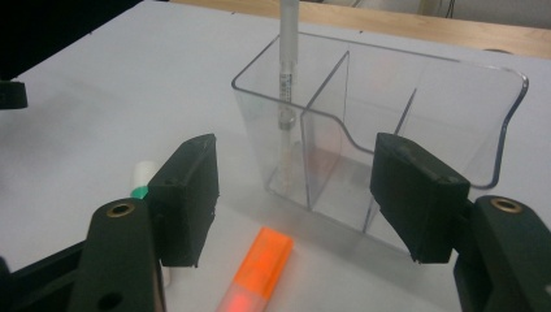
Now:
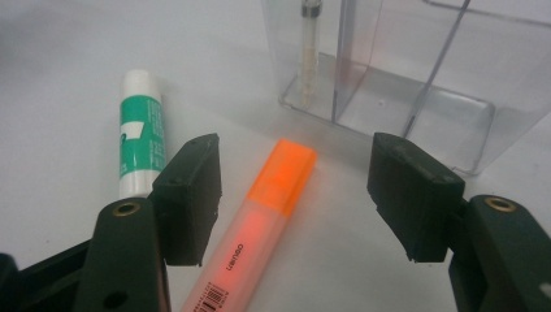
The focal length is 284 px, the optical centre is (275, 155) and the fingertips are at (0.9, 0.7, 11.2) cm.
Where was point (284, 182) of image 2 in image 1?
[265, 267]
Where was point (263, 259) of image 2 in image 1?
out of view
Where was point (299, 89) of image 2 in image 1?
[280, 179]
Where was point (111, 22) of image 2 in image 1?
[125, 109]
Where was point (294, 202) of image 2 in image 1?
[273, 284]
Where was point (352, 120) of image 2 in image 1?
[325, 206]
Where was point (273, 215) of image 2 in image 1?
[255, 298]
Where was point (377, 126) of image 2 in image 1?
[346, 211]
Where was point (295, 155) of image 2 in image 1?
[275, 241]
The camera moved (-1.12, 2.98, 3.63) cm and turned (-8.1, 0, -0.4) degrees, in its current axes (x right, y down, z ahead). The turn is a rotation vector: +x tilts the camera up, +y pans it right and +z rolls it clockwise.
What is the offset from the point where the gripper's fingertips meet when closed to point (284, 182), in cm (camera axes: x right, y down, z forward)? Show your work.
In image 1: (265, 267)
Lens distortion: small
Without the rotation = (265, 267) rotated by (8.1, 0, 0.4) degrees = (265, 223)
Parallax in y = 223 − 182 = 41 px
Pixels from centre = 223 − 155 = 68 px
Depth = (focal length × move down − pixels from centre × move ahead) ÷ parallax = (284 × 2.98 − 68 × 3.63) ÷ 41 = (846.32 − 246.84) ÷ 41 = 599.48 ÷ 41 = 14.6 cm
Right of the camera = (x − centre x) × depth ÷ focal length = (284 − 275) × 14.6 ÷ 284 = 0.5 cm
Down from the camera = (y − centre y) × depth ÷ focal length = (182 − 155) × 14.6 ÷ 284 = 1.4 cm
Offset = (right, down, depth) − fingertips = (0.5, 1.4, 14.6) − (0.9, 0.7, 11.2) = (-0.4, 0.7, 3.4) cm
Would the fingertips close on that exact spot? no
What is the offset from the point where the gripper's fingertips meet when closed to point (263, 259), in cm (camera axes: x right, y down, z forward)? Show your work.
In image 1: out of view, so can't triangulate
Depth by eye ≈ 12.9 cm
Right of the camera = (x − centre x) × depth ÷ focal length = (263 − 275) × 12.9 ÷ 284 = -0.5 cm
Down from the camera = (y − centre y) × depth ÷ focal length = (259 − 155) × 12.9 ÷ 284 = 4.7 cm
Offset = (right, down, depth) − fingertips = (-0.5, 4.7, 12.9) − (0.9, 0.7, 11.2) = (-1.4, 4.0, 1.7) cm
Would the fingertips close on that exact spot? no
